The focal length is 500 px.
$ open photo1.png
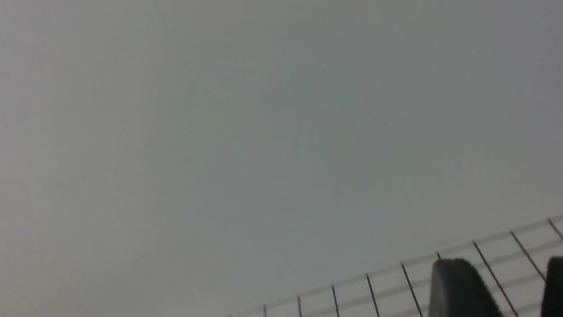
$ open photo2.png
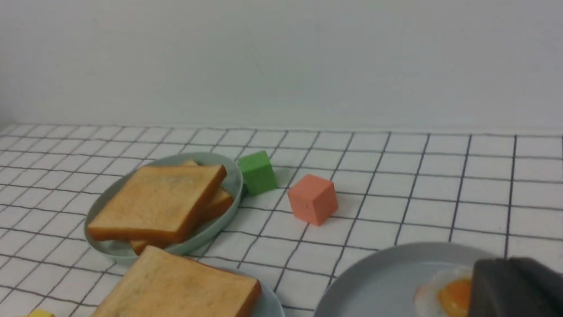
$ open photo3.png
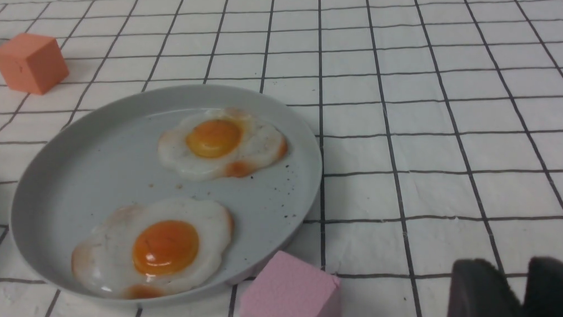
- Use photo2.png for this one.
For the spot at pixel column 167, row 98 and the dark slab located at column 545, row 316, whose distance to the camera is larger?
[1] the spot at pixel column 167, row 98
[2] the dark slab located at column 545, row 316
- [1] the spot at pixel column 167, row 98
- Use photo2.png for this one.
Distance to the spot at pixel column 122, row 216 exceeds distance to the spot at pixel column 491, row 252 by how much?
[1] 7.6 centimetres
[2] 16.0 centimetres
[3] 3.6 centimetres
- [2] 16.0 centimetres
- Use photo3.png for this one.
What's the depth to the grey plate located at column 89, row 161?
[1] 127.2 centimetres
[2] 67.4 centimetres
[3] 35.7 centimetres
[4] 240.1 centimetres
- [3] 35.7 centimetres
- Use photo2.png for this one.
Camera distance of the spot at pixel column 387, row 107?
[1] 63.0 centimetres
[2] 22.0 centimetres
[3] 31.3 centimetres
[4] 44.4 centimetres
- [1] 63.0 centimetres
